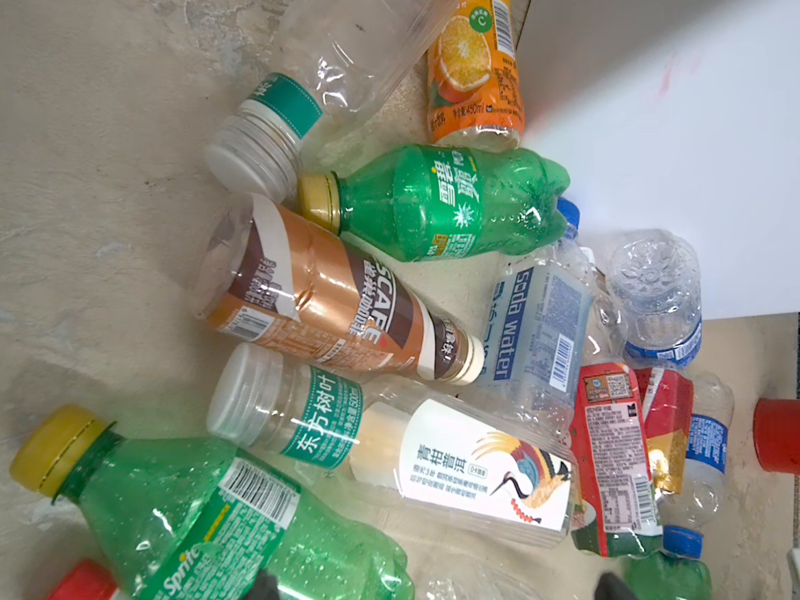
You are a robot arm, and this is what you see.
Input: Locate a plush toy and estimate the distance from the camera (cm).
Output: No plush toy visible
